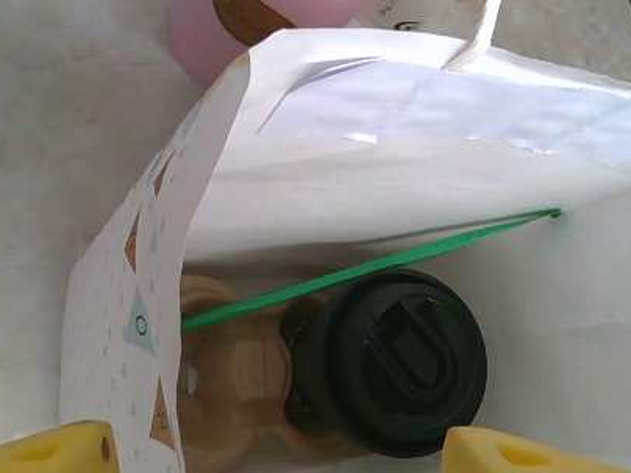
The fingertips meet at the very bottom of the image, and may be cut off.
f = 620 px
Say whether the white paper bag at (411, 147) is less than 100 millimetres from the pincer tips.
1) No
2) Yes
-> 1)
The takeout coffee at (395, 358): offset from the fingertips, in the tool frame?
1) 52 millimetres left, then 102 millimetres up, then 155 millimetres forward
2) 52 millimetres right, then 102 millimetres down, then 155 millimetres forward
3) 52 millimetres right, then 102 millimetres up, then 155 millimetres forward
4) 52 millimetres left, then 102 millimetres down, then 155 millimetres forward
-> 2)
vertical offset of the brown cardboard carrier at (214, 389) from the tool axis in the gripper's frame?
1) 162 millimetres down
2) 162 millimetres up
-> 1)
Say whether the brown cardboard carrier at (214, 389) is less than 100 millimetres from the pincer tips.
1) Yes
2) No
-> 2)
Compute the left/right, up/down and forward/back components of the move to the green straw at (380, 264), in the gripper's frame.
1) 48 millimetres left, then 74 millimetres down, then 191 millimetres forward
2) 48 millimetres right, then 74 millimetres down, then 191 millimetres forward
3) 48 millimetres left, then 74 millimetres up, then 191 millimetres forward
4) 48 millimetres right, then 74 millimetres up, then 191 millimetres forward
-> 2)
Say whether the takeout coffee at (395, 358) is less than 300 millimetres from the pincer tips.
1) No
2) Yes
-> 2)
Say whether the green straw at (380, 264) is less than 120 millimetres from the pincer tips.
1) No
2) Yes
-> 1)
